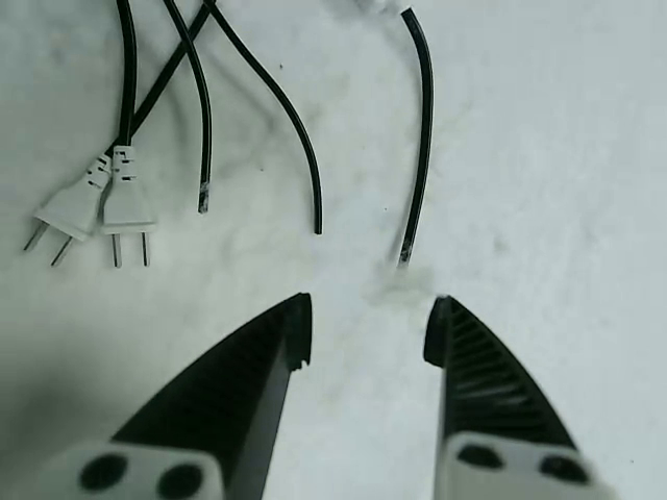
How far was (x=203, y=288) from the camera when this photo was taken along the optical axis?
0.730 feet

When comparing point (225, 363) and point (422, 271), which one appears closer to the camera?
point (225, 363)

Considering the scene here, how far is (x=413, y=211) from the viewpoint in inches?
9.14

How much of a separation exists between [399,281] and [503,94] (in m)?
0.109

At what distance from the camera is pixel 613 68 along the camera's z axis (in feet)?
0.816

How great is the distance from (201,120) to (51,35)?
0.074 meters

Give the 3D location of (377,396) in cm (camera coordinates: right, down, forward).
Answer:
(2.5, 7.6, 23.6)

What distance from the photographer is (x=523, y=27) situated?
0.791 ft

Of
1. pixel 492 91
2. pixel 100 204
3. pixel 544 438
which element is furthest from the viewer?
pixel 492 91

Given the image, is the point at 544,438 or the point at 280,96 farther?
the point at 280,96

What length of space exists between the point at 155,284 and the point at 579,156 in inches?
8.74

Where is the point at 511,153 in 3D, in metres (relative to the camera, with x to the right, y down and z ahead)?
(0.094, -0.046, 0.242)

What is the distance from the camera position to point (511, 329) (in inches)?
9.63

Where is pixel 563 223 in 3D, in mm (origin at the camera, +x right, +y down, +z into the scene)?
(122, -10, 247)

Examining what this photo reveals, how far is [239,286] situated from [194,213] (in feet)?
0.133

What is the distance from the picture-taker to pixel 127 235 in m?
0.217

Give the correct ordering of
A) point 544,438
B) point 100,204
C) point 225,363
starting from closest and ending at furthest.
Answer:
point 544,438, point 225,363, point 100,204

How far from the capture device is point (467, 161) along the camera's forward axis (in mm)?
239

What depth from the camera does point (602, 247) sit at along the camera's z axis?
0.250 metres

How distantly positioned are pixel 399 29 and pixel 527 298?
0.492ft

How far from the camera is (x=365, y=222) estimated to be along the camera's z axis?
0.763 feet

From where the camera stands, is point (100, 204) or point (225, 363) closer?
point (225, 363)

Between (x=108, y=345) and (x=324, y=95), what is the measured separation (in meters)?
0.154
